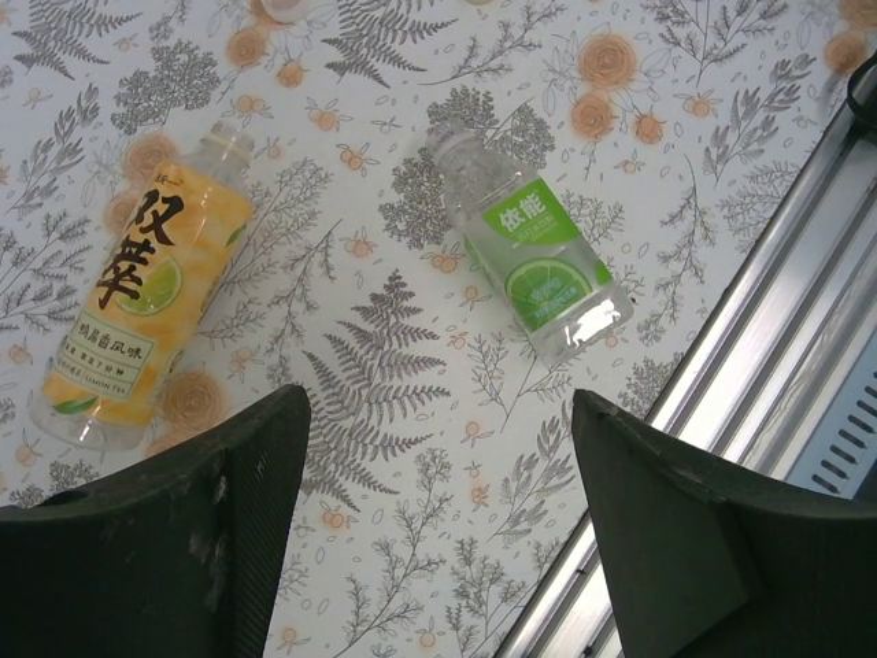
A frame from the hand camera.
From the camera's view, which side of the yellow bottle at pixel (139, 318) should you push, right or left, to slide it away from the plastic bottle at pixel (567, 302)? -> Right
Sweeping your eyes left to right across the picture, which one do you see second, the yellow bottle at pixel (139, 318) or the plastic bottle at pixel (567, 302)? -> The plastic bottle
